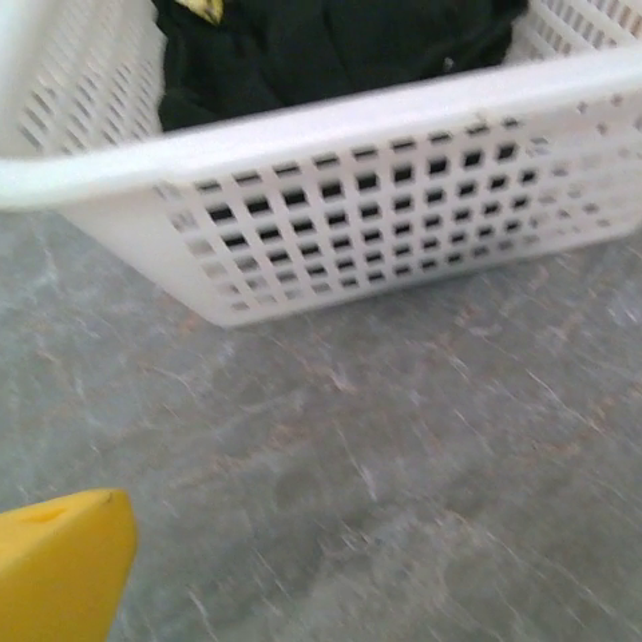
1. so is the black t-shirt @ column 336, row 46 left of the tool tip or what
(yes/no)
Yes
2. How far forward along the gripper's pointing direction does the white basket @ column 401, row 201 sit relative to the gripper's fingertips (cm)?
I'd say 9.5 centimeters.
3. Give the along-axis distance from the fingertip plane to the black t-shirt @ column 336, row 46. Use cm.
19.1 centimeters from the fingertips.
4. What planar move lines the claw up with the white basket @ column 401, row 201, no forward motion (cm)?
0.2 centimeters right and 3.3 centimeters up to line up with the white basket @ column 401, row 201.
